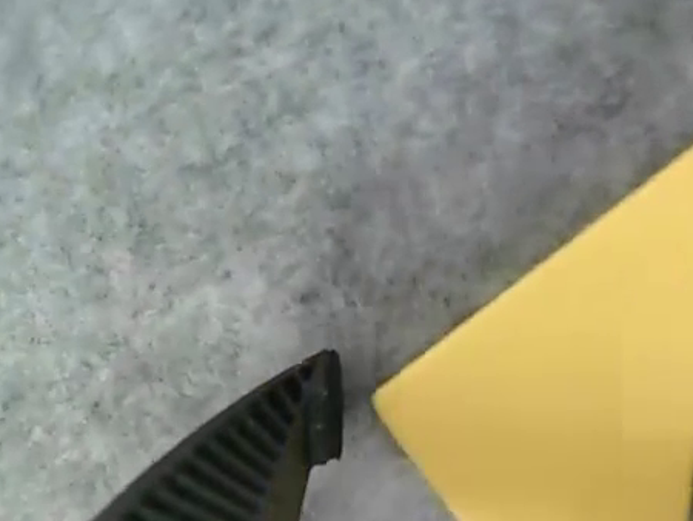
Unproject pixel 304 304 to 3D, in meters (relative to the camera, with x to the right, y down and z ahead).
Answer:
(-0.007, 0.007, 0.119)

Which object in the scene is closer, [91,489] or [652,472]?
[652,472]

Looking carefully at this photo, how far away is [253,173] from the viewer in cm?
11.9

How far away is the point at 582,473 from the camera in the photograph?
104mm

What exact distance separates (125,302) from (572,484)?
8.1 cm

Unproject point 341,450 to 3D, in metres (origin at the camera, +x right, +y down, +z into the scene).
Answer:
(-0.001, 0.032, 0.116)

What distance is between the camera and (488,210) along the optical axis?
0.362ft

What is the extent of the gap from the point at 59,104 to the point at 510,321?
87mm

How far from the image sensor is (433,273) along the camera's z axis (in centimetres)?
11.3

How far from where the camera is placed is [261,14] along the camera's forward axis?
11.7cm

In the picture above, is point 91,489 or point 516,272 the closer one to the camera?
point 516,272

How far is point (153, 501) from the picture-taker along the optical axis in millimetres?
90

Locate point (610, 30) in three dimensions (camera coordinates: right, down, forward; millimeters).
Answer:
(40, -35, 104)

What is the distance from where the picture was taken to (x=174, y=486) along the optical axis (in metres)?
0.09

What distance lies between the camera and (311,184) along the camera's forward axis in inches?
4.61

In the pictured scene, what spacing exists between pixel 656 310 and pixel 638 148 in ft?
0.08

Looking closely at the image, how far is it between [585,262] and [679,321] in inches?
0.61

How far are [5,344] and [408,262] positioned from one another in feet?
0.25

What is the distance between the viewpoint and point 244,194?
120 mm

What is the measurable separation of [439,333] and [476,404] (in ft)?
0.04

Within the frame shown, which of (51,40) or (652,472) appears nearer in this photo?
(652,472)
